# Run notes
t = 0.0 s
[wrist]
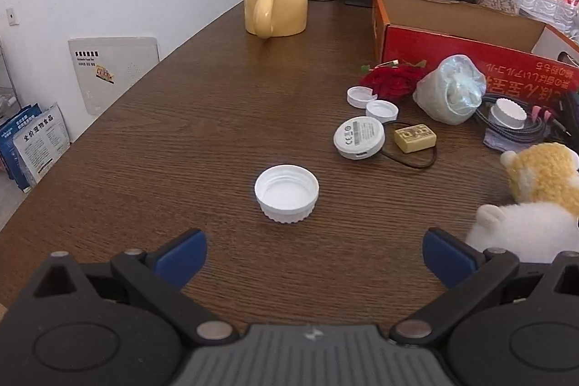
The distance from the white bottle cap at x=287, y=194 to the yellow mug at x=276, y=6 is 32.7 cm.
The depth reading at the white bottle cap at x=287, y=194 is 21.4 cm.
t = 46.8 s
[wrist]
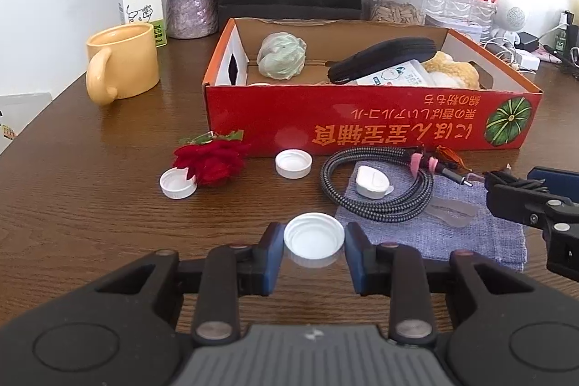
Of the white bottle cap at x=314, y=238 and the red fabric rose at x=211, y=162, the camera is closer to the white bottle cap.
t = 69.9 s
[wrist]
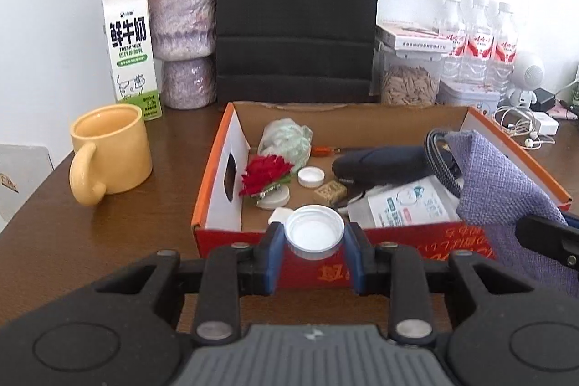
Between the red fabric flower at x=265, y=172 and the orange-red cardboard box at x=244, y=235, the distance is 11.8 cm.
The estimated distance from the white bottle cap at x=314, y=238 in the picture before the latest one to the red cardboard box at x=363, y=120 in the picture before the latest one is 16.0 cm.
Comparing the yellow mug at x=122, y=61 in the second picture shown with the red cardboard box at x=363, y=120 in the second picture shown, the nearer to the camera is the red cardboard box.
